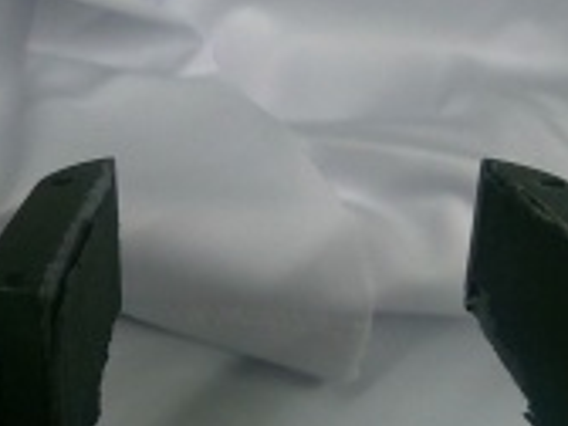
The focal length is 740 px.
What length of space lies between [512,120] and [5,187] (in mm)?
117

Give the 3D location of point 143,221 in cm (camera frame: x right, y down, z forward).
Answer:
(-2.4, 0.1, 12.4)

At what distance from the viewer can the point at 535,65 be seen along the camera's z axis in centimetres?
18.4

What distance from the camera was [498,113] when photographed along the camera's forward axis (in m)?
0.18

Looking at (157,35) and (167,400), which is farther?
(157,35)

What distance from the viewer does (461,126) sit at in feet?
0.57

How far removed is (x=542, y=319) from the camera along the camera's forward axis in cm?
8.5

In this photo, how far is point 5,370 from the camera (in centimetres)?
6.8

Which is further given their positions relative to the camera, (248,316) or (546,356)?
(248,316)

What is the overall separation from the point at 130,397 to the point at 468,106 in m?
0.10

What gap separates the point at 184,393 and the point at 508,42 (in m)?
0.12

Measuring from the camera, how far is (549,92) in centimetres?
18.2

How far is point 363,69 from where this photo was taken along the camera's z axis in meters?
0.18

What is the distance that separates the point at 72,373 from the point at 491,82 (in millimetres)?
137

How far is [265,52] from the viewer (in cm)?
17.4

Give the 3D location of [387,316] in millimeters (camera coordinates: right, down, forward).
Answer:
(21, 21, 152)

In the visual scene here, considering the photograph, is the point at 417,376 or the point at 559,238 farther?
the point at 417,376
